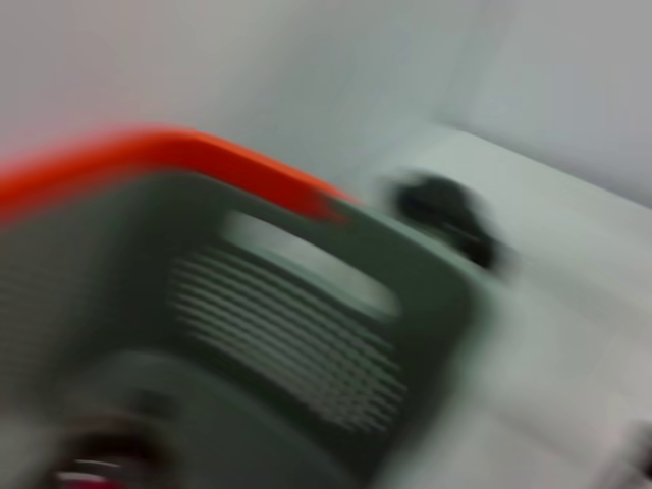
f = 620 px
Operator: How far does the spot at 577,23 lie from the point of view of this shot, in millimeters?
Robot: It's 744 millimeters away.
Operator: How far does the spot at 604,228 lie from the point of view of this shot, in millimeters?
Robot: It's 739 millimeters away.
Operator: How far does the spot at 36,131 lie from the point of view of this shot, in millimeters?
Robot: It's 361 millimeters away.
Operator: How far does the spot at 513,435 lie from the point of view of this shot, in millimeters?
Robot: It's 478 millimeters away.
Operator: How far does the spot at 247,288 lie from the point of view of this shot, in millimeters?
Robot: It's 394 millimeters away.
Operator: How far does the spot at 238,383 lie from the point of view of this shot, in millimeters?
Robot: It's 443 millimeters away.
